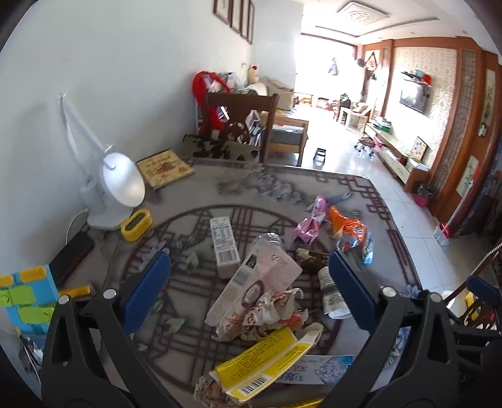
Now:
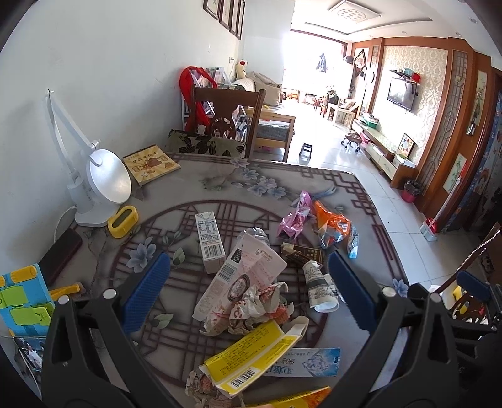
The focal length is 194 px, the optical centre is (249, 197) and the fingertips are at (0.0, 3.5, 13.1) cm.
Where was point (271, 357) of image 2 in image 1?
[283, 364]
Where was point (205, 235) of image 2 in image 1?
[220, 240]
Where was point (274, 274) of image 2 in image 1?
[289, 280]
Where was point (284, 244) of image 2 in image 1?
[299, 250]
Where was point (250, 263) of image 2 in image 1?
[265, 268]
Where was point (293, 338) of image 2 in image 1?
[306, 345]
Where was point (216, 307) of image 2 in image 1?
[230, 313]
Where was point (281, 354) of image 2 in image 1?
[293, 361]
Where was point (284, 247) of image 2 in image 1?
[299, 252]
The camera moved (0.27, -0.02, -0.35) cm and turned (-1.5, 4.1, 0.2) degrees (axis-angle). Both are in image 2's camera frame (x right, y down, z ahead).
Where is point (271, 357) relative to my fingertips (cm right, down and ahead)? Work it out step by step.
Same point in image 1: (283, 364)
Lens distortion: too large to triangulate
Depth ≈ 16.4 cm
Right of the camera ≈ 2.5 cm
Down from the camera ≈ 18.4 cm
Offset = (right, down, depth) - fingertips = (2.5, 18.4, 16.4) - (0.0, 3.5, 13.1) = (2.5, 14.9, 3.3) cm
Would the fingertips close on that exact spot? no
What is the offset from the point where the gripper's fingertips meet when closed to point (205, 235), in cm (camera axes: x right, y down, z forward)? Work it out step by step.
Same point in image 1: (220, 240)
Lens distortion: small
Corrected for the turn = (220, 240) rotated by (1.5, -4.1, -0.2) degrees = (206, 235)
Disparity in x = 206 - 205 = 1 px, too small to triangulate
Depth ≈ 33.9 cm
Right of the camera ≈ -7.9 cm
Down from the camera ≈ 7.0 cm
Offset = (right, down, depth) - fingertips = (-7.9, 7.0, 33.9) - (0.0, 3.5, 13.1) = (-7.9, 3.5, 20.8) cm
Would the fingertips close on that exact spot? no
